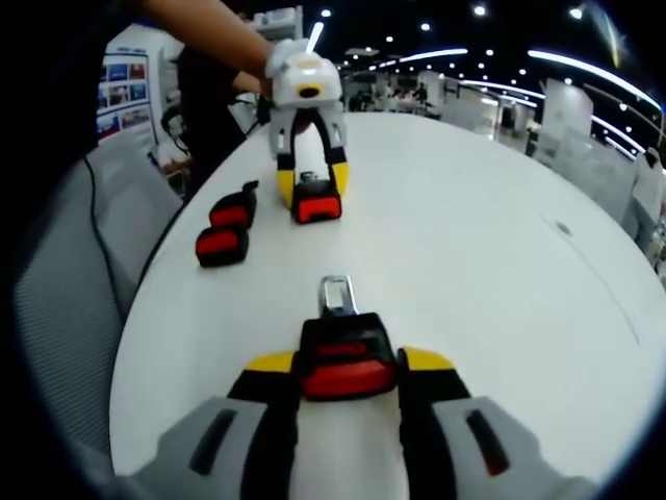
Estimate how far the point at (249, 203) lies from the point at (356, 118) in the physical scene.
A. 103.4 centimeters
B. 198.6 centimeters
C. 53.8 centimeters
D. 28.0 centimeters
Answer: A
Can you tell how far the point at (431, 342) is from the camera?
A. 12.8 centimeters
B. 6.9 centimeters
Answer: A
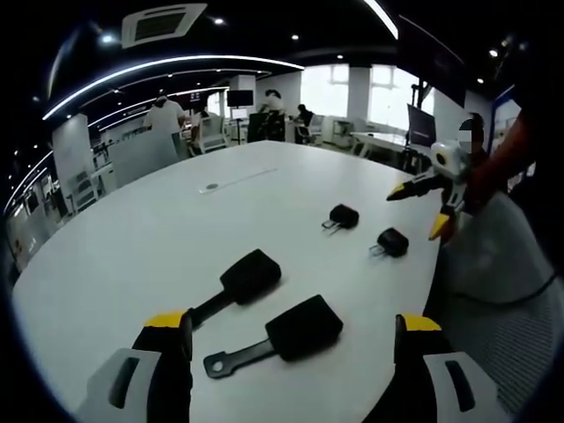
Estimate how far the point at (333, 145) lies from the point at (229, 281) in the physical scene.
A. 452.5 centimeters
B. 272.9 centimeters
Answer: A
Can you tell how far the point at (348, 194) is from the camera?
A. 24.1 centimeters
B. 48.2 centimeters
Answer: B
